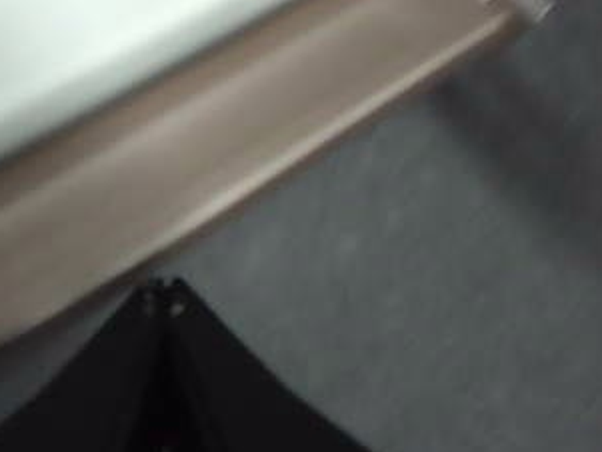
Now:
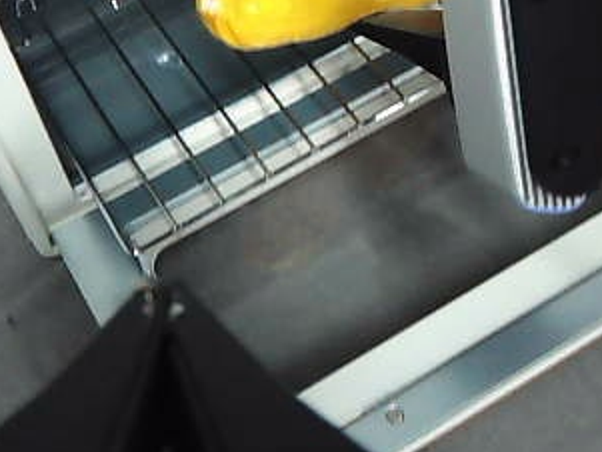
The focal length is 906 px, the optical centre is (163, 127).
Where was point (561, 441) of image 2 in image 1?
out of view
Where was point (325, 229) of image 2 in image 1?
out of view
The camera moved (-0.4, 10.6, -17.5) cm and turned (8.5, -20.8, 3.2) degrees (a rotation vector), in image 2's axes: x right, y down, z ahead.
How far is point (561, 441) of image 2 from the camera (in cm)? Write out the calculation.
In image 1: out of view, so can't triangulate
Depth ≈ 38.1 cm
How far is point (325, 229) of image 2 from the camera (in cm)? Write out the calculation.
In image 1: out of view, so can't triangulate
Depth ≈ 45.4 cm
